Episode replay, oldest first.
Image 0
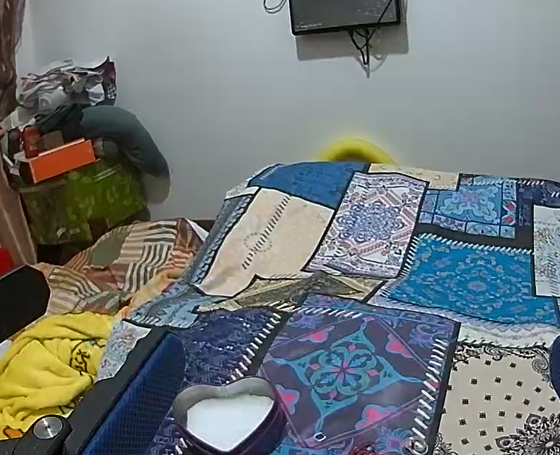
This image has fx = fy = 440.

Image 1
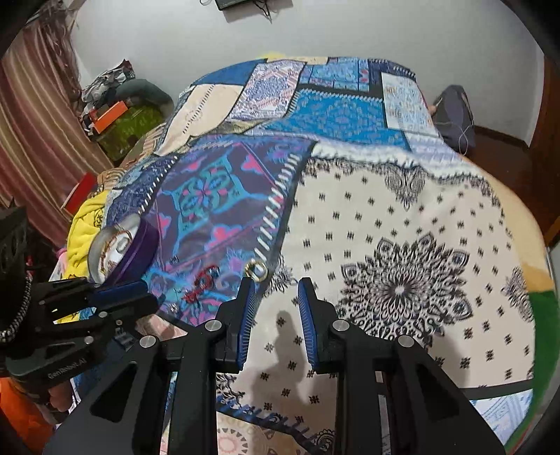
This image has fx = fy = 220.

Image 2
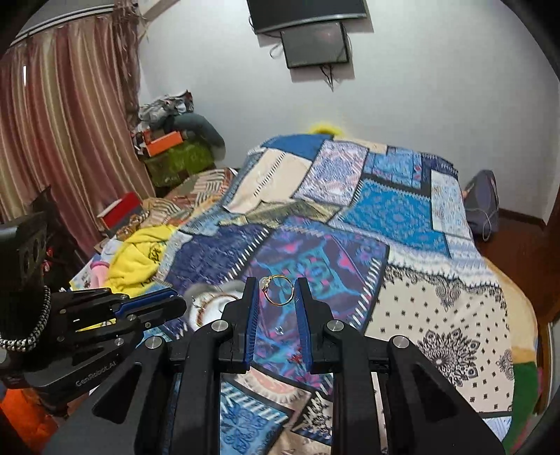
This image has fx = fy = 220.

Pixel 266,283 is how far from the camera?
~0.31 m
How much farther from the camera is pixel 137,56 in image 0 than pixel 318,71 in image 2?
0.73 m
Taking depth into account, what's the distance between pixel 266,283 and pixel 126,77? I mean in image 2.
~2.33 m
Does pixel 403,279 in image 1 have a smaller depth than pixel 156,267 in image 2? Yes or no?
yes
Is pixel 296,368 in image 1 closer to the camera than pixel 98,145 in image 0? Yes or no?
yes
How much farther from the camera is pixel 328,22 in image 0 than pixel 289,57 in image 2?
0.39 m
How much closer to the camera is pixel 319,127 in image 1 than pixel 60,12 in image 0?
1.50 m
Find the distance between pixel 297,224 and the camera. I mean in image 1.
~0.19 m
